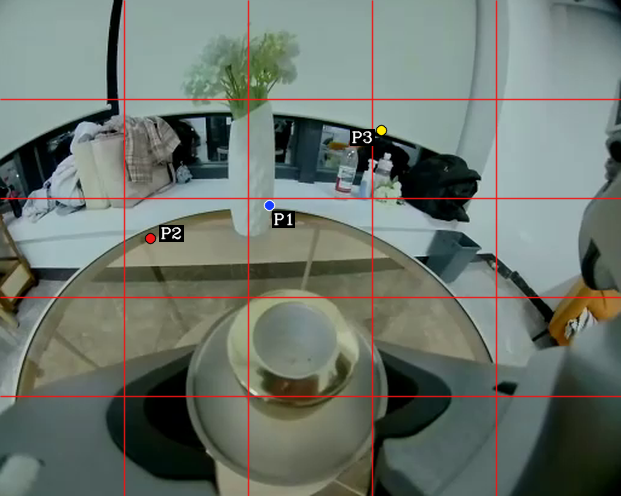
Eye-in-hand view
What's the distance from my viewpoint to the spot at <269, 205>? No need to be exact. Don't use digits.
Twenty-eight centimetres
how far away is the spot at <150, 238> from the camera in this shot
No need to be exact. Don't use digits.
Twenty-seven centimetres
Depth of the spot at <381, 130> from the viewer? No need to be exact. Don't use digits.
Seventy-seven centimetres
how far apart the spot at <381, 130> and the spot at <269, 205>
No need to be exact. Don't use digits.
Eighty centimetres
